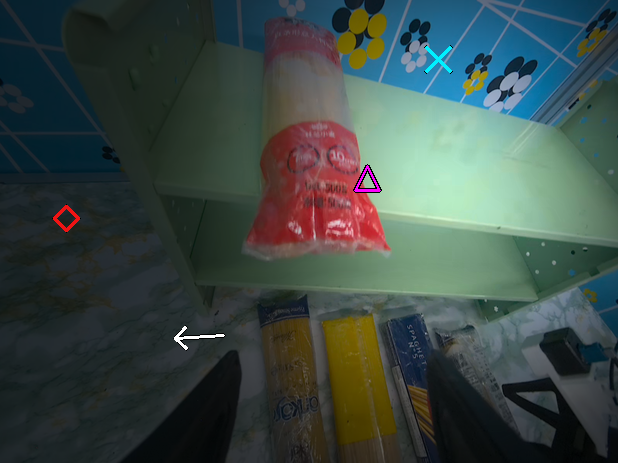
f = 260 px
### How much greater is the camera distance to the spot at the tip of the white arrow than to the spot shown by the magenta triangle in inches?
~6.6 inches

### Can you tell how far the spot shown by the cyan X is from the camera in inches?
~18.4 inches

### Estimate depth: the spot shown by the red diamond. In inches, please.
~17.5 inches

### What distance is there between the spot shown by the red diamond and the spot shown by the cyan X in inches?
~27.6 inches

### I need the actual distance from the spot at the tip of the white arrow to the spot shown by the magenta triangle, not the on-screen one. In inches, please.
~13.4 inches

